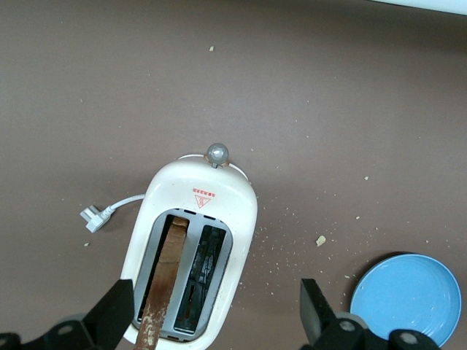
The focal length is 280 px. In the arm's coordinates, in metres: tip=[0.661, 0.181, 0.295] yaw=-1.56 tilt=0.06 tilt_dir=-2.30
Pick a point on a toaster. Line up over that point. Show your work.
Toaster: at (219, 197)
Going straight down, the gripper lands at: (220, 219)
Offset right in the image ≈ 0.000 m
Offset up in the image ≈ 0.023 m
Image right, in the arm's axes = (cos(yaw), sin(yaw)) = (cos(-1.56), sin(-1.56)) = (0.011, -1.000)
Image up, in the arm's axes = (-sin(yaw), cos(yaw)) = (1.000, 0.011)
Move = offset right × image right + offset up × image up = 0.000 × (0.011, -1.000) + 0.023 × (1.000, 0.011) = (0.023, 0.000) m
New position = tip + move = (0.661, 0.181) + (0.023, 0.000) = (0.684, 0.181) m
Distance to move = √(0.023² + 0.000²) = 0.023 m
Already lined up (within 0.02 m)? 0.023 ≥ 0.02, so no
